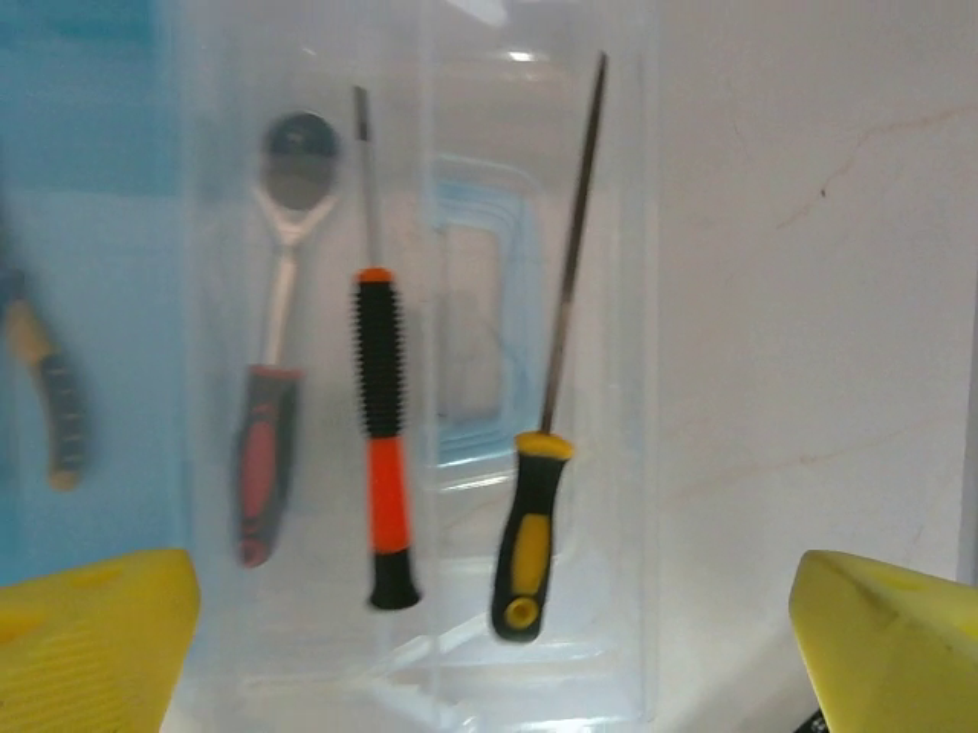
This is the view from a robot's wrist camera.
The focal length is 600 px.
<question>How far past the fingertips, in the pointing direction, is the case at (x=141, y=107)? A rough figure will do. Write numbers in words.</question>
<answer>Twenty-two centimetres.</answer>
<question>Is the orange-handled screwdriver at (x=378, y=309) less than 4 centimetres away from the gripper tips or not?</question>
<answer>Nope.</answer>
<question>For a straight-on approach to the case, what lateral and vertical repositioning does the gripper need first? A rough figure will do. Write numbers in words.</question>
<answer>Sixteen centimetres to the left and six centimetres up.</answer>
